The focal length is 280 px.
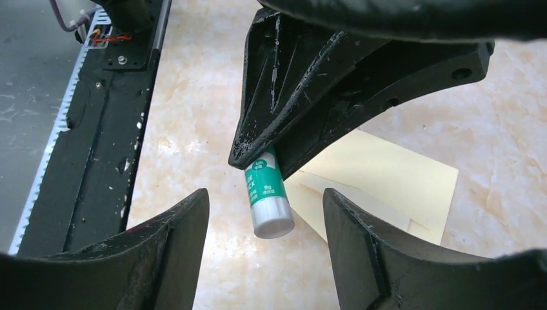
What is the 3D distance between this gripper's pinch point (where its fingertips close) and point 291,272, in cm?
20.5

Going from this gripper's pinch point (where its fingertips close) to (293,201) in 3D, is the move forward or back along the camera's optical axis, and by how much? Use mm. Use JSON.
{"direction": "forward", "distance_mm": 199}

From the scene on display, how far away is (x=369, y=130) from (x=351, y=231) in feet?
1.036

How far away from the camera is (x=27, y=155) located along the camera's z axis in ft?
1.246

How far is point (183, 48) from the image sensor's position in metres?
0.460

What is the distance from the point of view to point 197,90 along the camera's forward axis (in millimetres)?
425

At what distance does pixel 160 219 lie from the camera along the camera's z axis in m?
0.100

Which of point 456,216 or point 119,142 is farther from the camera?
point 119,142

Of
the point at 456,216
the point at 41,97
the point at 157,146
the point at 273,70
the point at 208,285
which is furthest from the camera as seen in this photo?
the point at 41,97

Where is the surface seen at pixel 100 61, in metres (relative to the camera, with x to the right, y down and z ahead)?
(-0.278, -0.153, 0.444)

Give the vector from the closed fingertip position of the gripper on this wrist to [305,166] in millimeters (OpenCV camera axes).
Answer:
(46, -7, 219)

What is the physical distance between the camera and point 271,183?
0.447 ft

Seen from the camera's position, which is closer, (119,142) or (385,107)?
(385,107)

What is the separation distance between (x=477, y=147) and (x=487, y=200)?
0.243 ft

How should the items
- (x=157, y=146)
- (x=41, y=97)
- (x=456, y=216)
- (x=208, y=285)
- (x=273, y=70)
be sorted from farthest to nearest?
1. (x=41, y=97)
2. (x=157, y=146)
3. (x=456, y=216)
4. (x=208, y=285)
5. (x=273, y=70)

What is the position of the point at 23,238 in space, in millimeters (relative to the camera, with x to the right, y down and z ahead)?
(-304, 99, 335)

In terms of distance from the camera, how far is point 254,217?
0.130 metres

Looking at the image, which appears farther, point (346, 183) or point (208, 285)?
point (346, 183)

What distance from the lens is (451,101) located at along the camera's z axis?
0.408m

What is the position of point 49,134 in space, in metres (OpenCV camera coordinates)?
(-0.319, -0.033, 0.393)

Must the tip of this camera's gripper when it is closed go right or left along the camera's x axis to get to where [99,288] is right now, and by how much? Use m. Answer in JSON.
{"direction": "left", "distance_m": 0.030}

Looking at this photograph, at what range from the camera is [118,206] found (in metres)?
0.353

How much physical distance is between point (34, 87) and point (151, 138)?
0.216 meters

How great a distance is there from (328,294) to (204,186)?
19.8 cm

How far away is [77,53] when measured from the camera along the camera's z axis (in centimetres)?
45.3

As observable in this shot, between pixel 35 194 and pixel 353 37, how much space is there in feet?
1.419

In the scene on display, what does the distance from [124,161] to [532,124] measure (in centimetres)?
57.2
